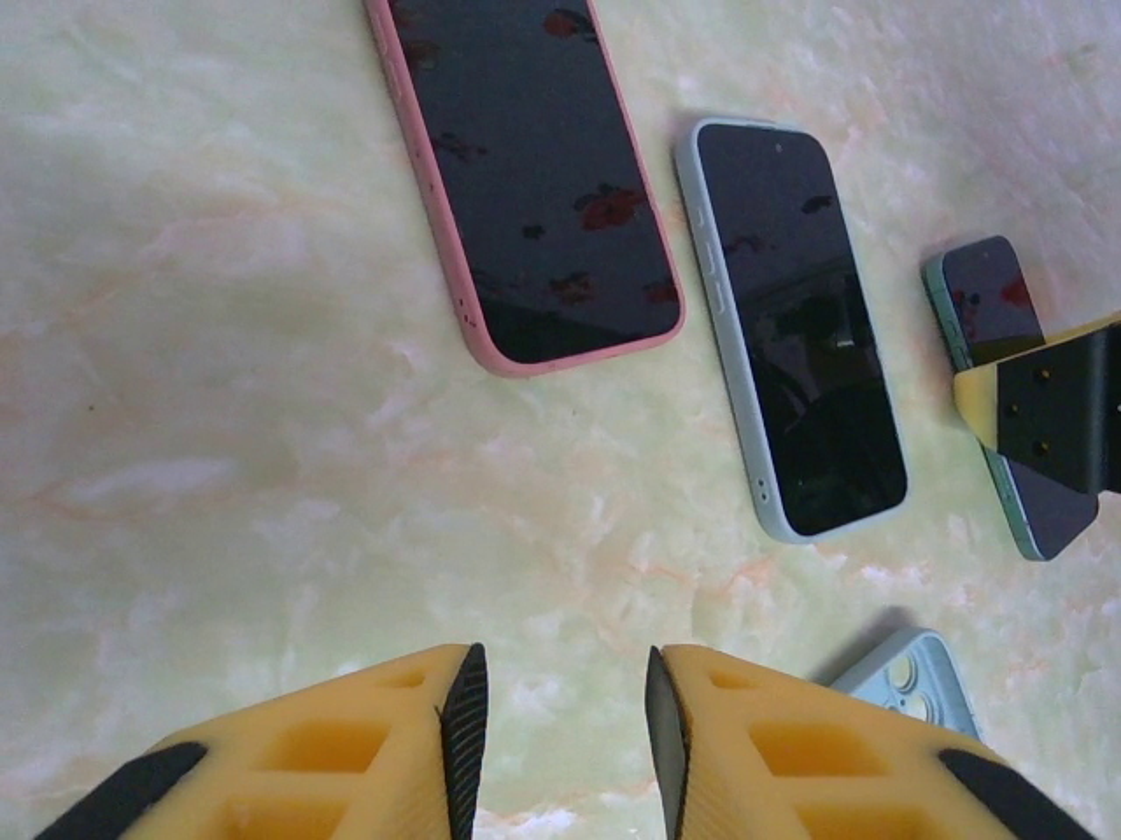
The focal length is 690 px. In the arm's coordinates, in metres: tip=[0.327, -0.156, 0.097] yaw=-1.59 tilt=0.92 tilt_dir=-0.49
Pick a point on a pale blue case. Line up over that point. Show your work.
Pale blue case: at (911, 679)
Where the gripper would land: (391, 624)
Offset right in the image ≈ 0.195 m
Offset up in the image ≈ -0.020 m
Image right, in the arm's axes = (cos(yaw), sin(yaw)) = (cos(-1.59), sin(-1.59)) = (-0.019, -1.000)
Image up, in the arm's axes = (-sin(yaw), cos(yaw)) = (1.000, -0.019)
Move = offset right × image right + offset up × image up = 0.195 × (-0.019, -1.000) + (-0.020) × (1.000, -0.019) = (-0.024, -0.195) m
New position = tip + move = (0.327, -0.156) + (-0.024, -0.195) = (0.303, -0.351) m
Length of the move = √((-0.024)² + (-0.195)²) = 0.196 m
Lined up to begin with (within 0.02 m)? 0.196 ≥ 0.02, so no
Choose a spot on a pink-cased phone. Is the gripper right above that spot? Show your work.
Pink-cased phone: at (526, 175)
Where the gripper would land: (391, 624)
Offset right in the image ≈ 0.025 m
Offset up in the image ≈ 0.123 m
Image right, in the arm's axes = (cos(yaw), sin(yaw)) = (cos(-1.59), sin(-1.59)) = (-0.019, -1.000)
Image up, in the arm's axes = (-sin(yaw), cos(yaw)) = (1.000, -0.019)
Move = offset right × image right + offset up × image up = 0.025 × (-0.019, -1.000) + 0.123 × (1.000, -0.019) = (0.123, -0.027) m
New position = tip + move = (0.327, -0.156) + (0.123, -0.027) = (0.450, -0.183) m
Length of the move = √(0.123² + (-0.027)²) = 0.126 m
Lined up (within 0.02 m)? 0.126 ≥ 0.02, so no
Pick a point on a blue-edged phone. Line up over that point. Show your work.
Blue-edged phone: at (797, 333)
Where the gripper would land: (391, 624)
Offset right in the image ≈ 0.132 m
Offset up in the image ≈ 0.099 m
Image right, in the arm's axes = (cos(yaw), sin(yaw)) = (cos(-1.59), sin(-1.59)) = (-0.019, -1.000)
Image up, in the arm's axes = (-sin(yaw), cos(yaw)) = (1.000, -0.019)
Move = offset right × image right + offset up × image up = 0.132 × (-0.019, -1.000) + 0.099 × (1.000, -0.019) = (0.096, -0.134) m
New position = tip + move = (0.327, -0.156) + (0.096, -0.134) = (0.423, -0.290) m
Length of the move = √(0.096² + (-0.134)²) = 0.165 m
Lined up to begin with (within 0.02 m)? 0.165 ≥ 0.02, so no
